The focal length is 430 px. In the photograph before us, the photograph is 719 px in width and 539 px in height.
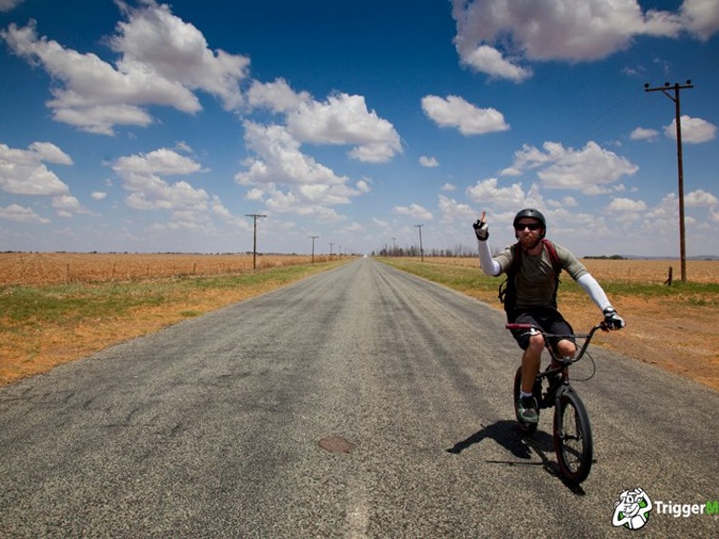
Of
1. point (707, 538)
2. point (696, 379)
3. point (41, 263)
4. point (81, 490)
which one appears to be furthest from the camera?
point (41, 263)

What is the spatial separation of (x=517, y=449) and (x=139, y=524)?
3.18 metres

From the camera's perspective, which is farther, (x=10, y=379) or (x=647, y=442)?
(x=10, y=379)

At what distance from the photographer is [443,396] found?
561 centimetres

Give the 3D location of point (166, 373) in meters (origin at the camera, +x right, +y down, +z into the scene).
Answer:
(-2.95, 1.60, 6.65)

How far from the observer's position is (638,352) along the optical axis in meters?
9.01

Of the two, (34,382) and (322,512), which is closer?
(322,512)

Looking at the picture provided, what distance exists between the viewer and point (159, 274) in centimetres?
4069

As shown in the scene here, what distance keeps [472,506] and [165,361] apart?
607cm

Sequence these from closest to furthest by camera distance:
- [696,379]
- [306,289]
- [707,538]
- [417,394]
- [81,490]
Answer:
[707,538]
[81,490]
[417,394]
[696,379]
[306,289]

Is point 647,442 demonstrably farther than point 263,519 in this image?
Yes

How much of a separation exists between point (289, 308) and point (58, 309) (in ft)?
25.3

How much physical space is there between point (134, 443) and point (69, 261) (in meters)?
90.1

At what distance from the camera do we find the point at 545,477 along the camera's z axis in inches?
140

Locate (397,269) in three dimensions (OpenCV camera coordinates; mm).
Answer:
(5765, 120, 65100)

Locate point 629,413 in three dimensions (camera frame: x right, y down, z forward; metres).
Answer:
(3.20, 1.71, 5.06)

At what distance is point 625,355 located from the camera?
8644mm

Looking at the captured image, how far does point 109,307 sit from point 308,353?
10838mm

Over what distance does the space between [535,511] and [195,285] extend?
1069 inches

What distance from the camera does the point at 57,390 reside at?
5.88 meters

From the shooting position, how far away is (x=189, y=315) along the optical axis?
45.1 feet

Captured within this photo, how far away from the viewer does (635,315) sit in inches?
605

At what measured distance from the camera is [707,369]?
25.1 feet
